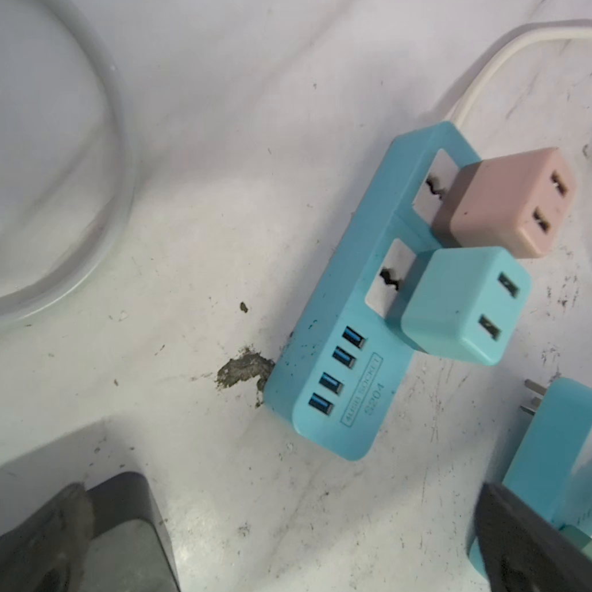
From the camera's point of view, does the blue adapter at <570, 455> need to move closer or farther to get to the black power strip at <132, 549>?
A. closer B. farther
A

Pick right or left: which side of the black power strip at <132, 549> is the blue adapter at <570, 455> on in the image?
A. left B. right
B

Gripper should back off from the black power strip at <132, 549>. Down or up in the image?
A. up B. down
A

